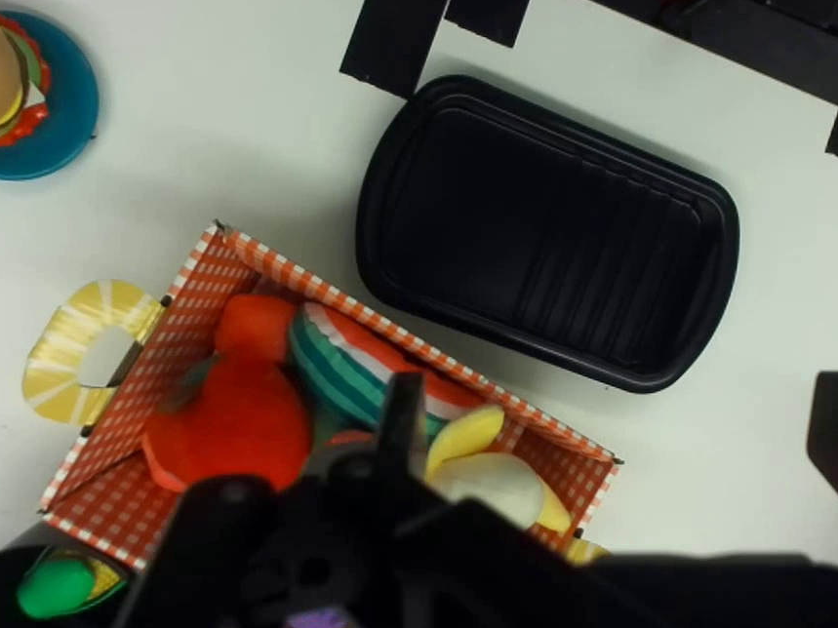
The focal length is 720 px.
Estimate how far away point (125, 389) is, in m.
0.377
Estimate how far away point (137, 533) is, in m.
0.389
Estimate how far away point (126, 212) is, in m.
0.456
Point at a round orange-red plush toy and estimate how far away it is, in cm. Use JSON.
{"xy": [241, 430], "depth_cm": 35.7}
